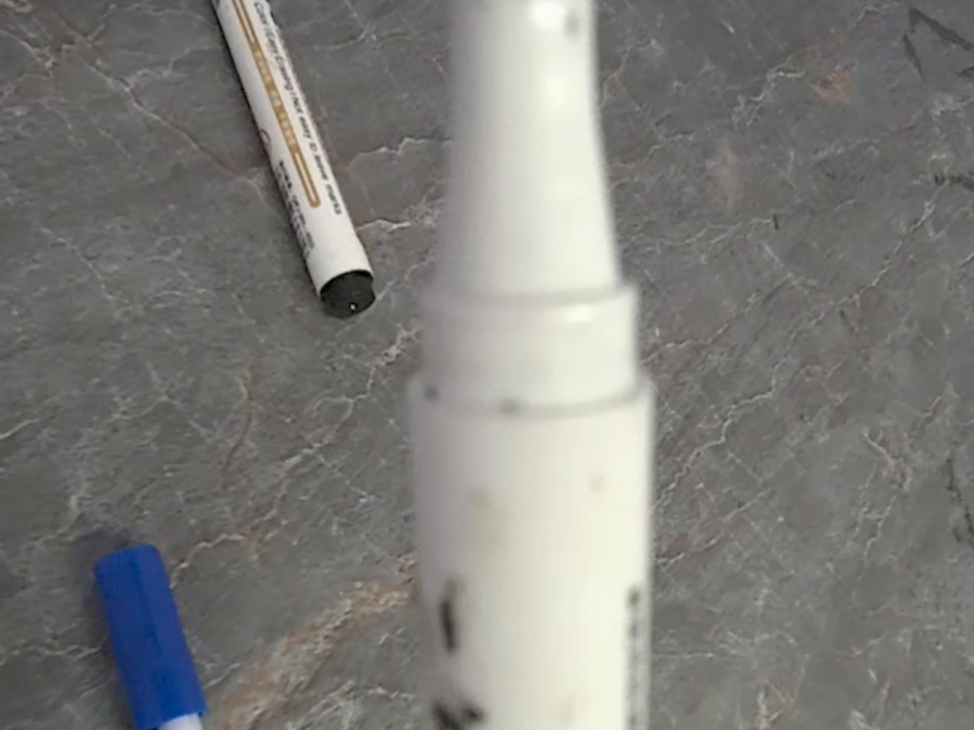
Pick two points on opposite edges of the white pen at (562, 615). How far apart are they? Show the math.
True size ≈ 1.3 cm
Endpoints: (417, 615), (648, 615)
Apparent size = 648 - 417 = 231 px
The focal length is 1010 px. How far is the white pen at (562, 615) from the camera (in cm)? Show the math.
Distance = focal length * true size / apparent size = 1010 * 1.3 / 231 = 5.7 cm
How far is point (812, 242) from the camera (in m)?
0.337
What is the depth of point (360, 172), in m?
0.268
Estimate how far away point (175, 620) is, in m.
0.201
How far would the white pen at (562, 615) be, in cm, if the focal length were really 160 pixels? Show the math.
Distance = focal length * true size / apparent size = 160 * 1.3 / 231 = 0.9 cm
